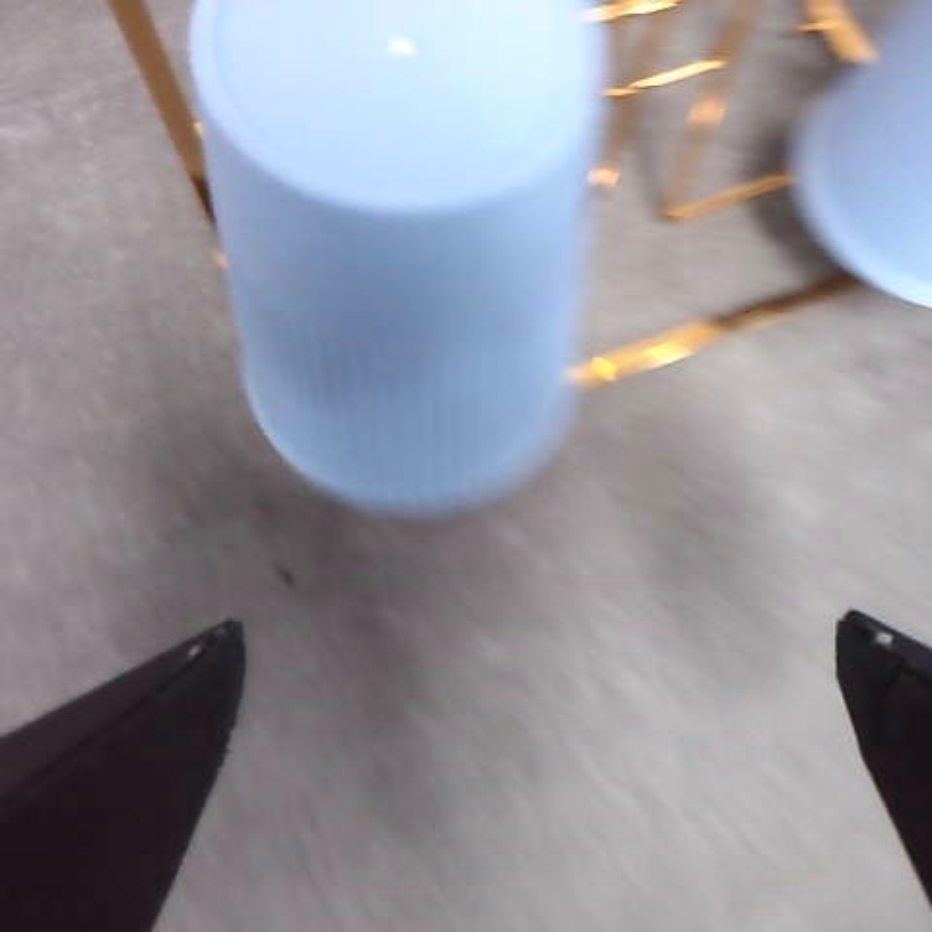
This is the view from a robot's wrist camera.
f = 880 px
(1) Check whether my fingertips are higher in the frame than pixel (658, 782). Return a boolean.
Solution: True
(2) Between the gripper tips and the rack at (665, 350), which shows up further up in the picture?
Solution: The rack at (665, 350)
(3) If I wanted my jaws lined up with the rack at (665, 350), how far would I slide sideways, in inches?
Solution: 1.6 to the right
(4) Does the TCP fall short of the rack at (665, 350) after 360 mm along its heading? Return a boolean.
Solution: False
